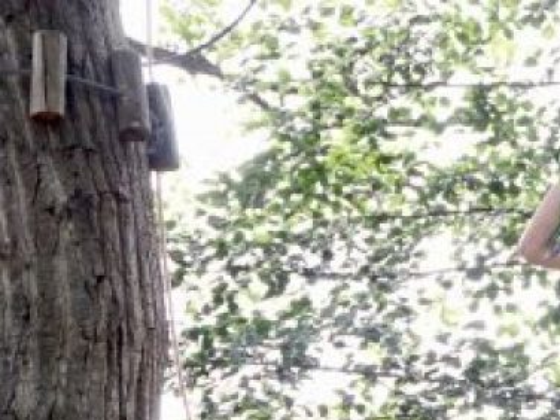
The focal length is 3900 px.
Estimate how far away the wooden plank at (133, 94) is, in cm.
974.7
